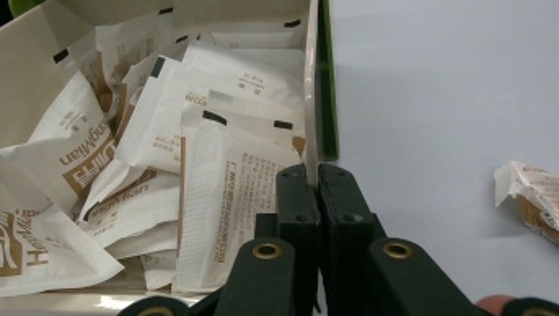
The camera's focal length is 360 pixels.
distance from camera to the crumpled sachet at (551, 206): 16 centimetres
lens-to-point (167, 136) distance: 14 centimetres
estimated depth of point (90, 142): 17 centimetres
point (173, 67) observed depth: 16 centimetres
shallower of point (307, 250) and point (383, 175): point (307, 250)
